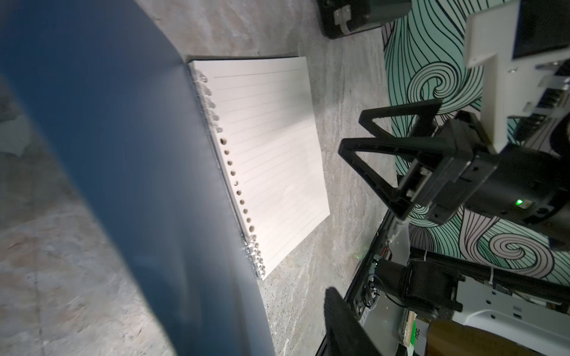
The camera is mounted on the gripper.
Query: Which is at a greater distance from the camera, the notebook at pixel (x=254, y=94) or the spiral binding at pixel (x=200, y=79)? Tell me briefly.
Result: The notebook is more distant.
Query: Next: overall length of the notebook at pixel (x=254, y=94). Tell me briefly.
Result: Around 21.1 centimeters long.
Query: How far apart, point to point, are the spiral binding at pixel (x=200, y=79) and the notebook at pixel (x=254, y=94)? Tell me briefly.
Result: roughly 5.4 centimeters
